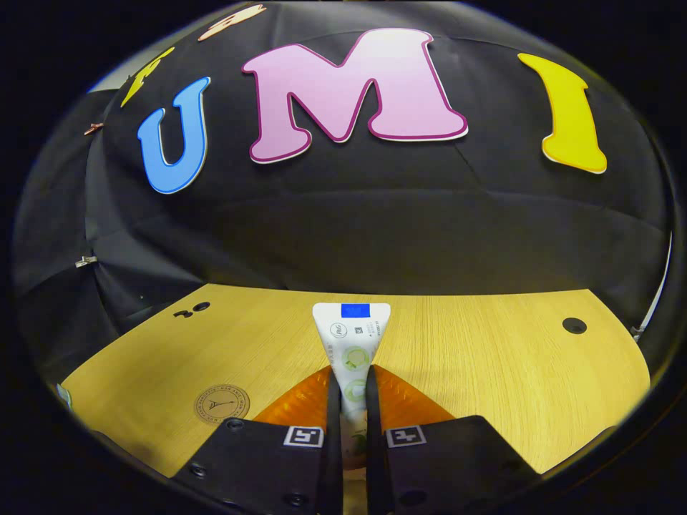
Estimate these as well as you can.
what depth is the toothpaste @ (x=352, y=343) at
(Unit: cm) Round it.
Answer:
13 centimeters.
Please report the distance between the lens and point (x=327, y=393). (Unit: cm) Round it.
Answer:
10 centimeters.
how far is point (x=258, y=276) from the toothpaste @ (x=352, y=343) in real life
(Unit: cm) Round it.
Answer:
49 centimeters.
is point (x=298, y=418) behind point (x=360, y=358) depth-wise
Write 1 for yes and 0 for no.
Answer:
0
which one is more distant point (x=260, y=340) or point (x=414, y=149)
Answer:
Point (x=260, y=340).
I'd like the distance from the camera to point (x=162, y=219). (Unit: cm) Round it.
Answer:
52 centimeters.
Taking depth into account, what's the distance between point (x=360, y=358) and point (x=327, y=393), in cm? Round it.
Answer:
3 centimeters.
